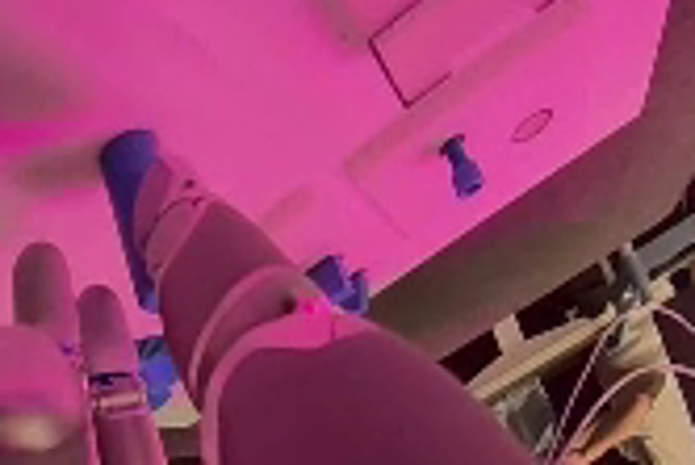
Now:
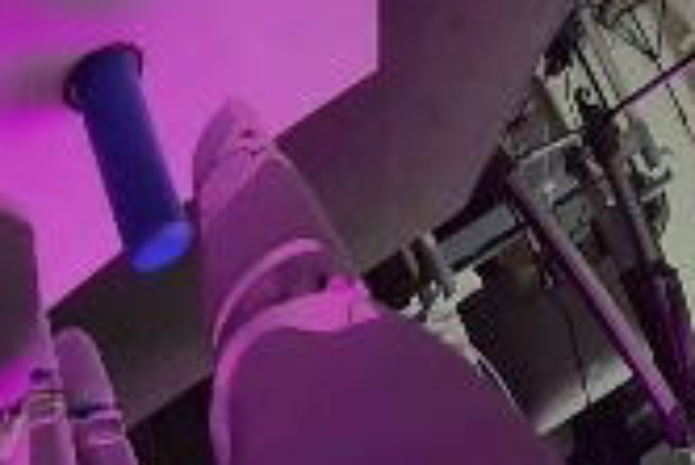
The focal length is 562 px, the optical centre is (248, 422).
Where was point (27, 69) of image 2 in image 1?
[504, 116]
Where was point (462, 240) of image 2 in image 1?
[659, 248]
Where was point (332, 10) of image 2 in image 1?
[626, 84]
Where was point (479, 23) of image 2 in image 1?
out of view
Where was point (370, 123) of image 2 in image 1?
[626, 148]
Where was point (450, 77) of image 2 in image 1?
[678, 114]
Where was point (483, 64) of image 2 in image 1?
out of view
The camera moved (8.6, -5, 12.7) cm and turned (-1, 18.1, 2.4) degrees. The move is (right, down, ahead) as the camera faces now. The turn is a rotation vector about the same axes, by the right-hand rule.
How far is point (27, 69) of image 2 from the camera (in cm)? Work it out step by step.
In image 1: (504, 116)
Lens distortion: too large to triangulate
Depth by eye ≈ 11.5 cm
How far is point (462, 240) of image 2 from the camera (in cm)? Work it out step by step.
In image 1: (659, 248)
Lens distortion: too large to triangulate
Depth by eye ≈ 123.9 cm
